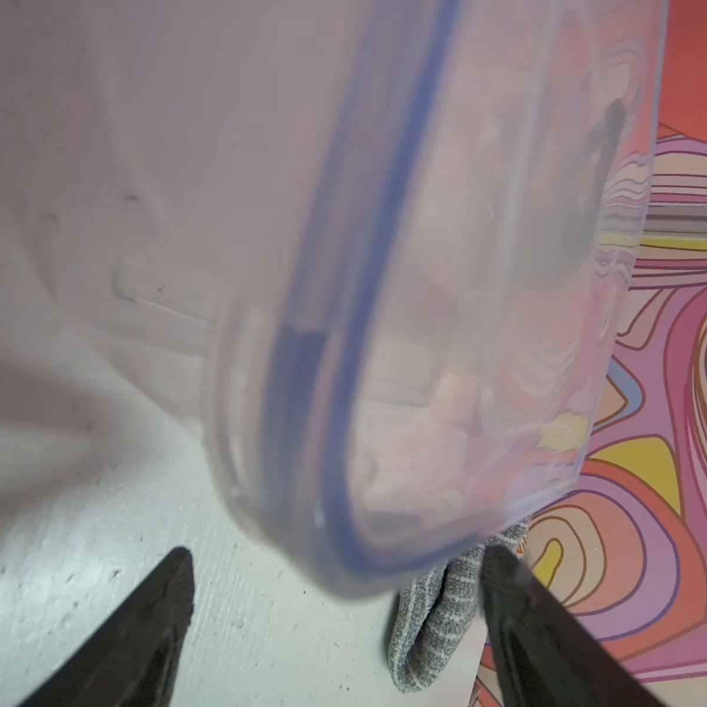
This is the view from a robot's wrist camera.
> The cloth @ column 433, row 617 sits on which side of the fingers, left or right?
Right.
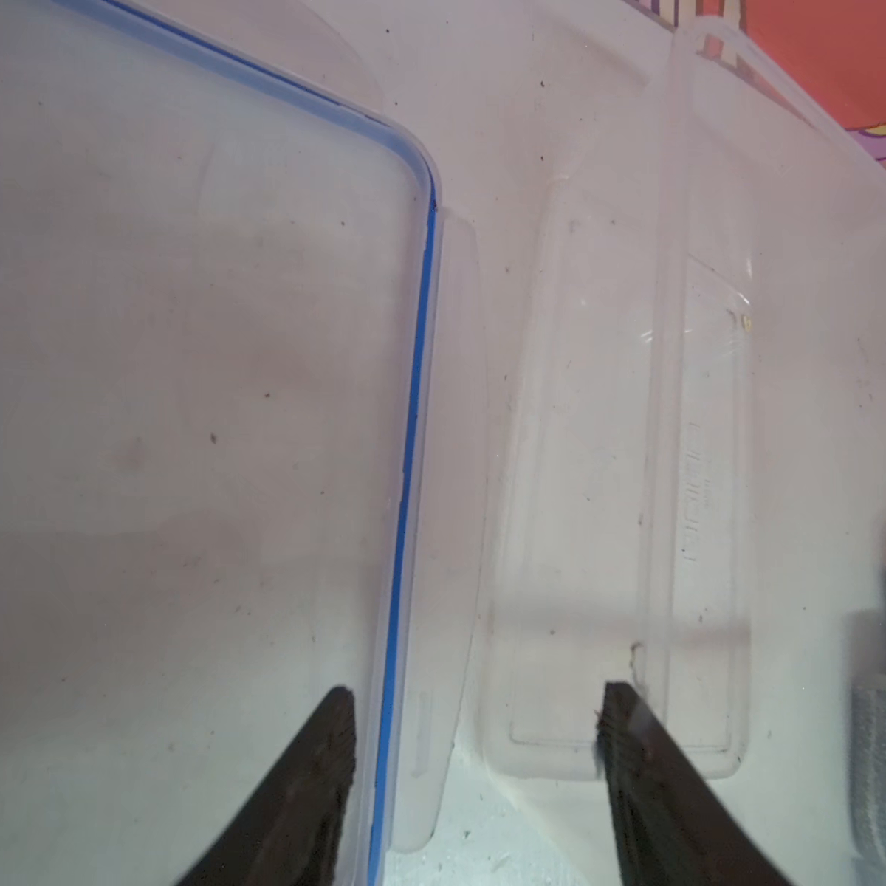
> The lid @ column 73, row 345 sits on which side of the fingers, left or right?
Left.
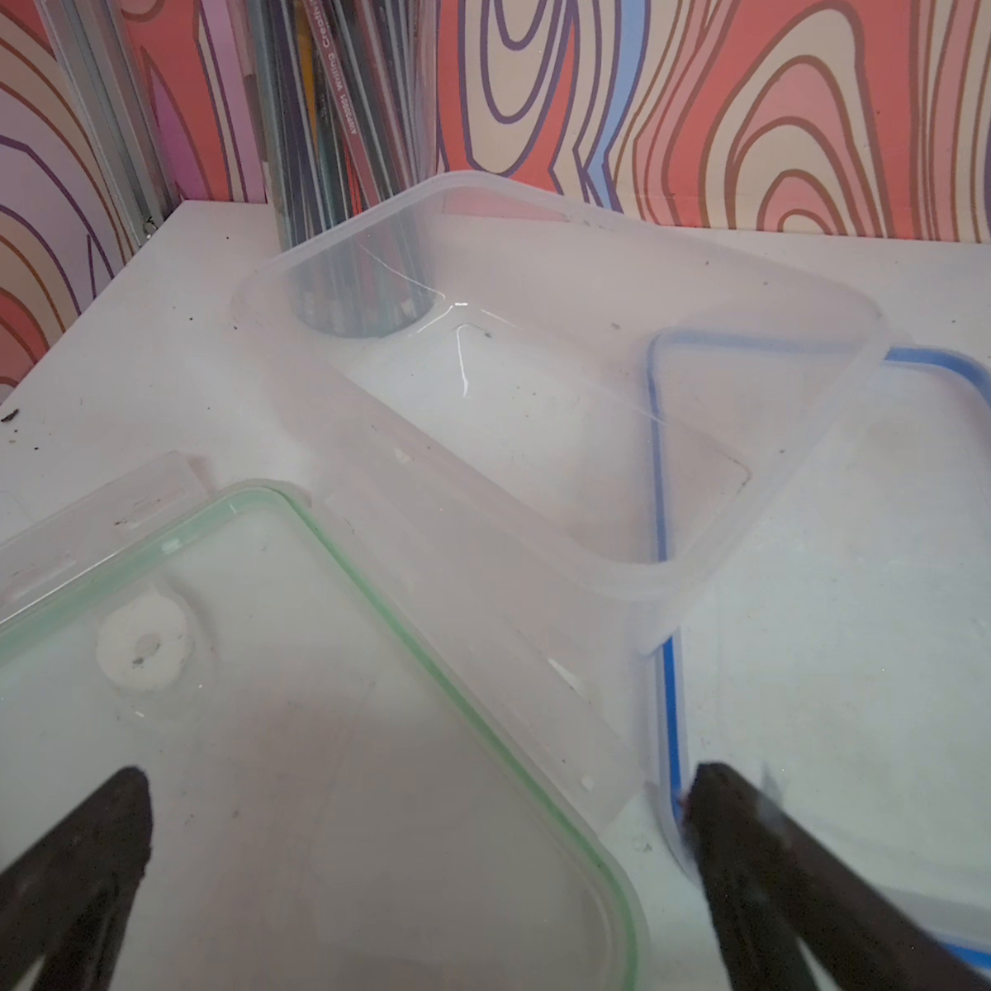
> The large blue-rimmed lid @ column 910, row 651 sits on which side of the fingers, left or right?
Right.
